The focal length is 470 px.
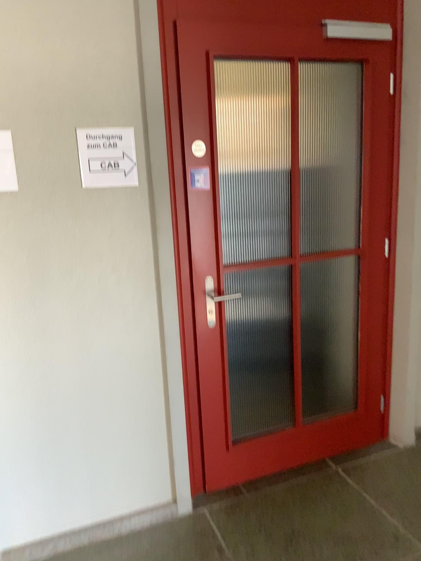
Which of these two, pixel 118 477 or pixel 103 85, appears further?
pixel 118 477

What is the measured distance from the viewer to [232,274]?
2.13 m

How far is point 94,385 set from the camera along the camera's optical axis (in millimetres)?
1929

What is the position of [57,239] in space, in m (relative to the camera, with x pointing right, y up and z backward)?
(-0.58, 0.13, -1.76)

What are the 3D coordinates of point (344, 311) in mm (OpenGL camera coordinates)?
(782, -214, -2709)

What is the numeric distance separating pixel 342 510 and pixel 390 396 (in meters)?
0.73

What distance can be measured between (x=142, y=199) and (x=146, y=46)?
0.56m

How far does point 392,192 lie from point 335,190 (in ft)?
1.03

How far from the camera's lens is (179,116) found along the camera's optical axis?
1.90m

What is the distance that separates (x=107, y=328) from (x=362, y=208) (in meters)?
1.44

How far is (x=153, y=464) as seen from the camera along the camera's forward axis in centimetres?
210

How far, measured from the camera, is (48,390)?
73.3 inches

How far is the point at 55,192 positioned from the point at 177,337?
80cm

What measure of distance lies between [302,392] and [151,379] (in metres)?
0.82

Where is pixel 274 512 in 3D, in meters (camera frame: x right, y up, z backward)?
(0.29, -1.08, -2.11)

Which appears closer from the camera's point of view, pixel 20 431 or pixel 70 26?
pixel 70 26

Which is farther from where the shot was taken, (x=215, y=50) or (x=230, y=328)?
(x=230, y=328)

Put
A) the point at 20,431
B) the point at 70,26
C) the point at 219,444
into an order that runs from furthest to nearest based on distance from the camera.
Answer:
the point at 219,444
the point at 20,431
the point at 70,26

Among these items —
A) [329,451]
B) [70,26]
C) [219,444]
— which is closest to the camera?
[70,26]

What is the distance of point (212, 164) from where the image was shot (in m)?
1.97

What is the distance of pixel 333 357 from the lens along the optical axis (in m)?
2.69

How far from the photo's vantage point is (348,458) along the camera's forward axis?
8.14 feet

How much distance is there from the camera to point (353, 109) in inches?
89.5
